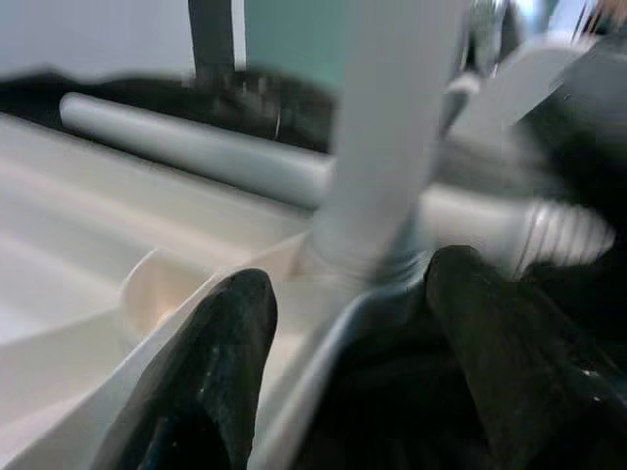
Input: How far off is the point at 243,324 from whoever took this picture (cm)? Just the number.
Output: 7.5
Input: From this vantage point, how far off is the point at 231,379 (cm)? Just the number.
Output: 6.5
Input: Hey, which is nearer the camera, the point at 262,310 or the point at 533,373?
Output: point at 533,373
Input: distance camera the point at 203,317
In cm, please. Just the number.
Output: 7.2
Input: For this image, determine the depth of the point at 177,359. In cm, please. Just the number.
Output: 6.1
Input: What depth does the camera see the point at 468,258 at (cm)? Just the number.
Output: 9.2
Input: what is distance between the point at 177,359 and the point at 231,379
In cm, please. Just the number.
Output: 0.9
